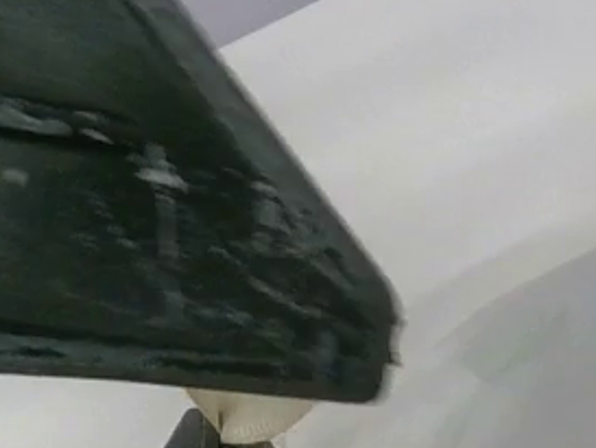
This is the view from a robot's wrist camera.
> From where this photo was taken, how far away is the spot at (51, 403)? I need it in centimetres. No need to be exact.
35 centimetres
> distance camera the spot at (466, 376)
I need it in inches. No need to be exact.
13 inches
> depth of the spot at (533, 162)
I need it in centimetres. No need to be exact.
41 centimetres
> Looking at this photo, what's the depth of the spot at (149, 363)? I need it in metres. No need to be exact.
0.08 metres
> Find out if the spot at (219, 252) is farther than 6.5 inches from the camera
no
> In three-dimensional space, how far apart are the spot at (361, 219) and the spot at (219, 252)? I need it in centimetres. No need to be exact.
32 centimetres
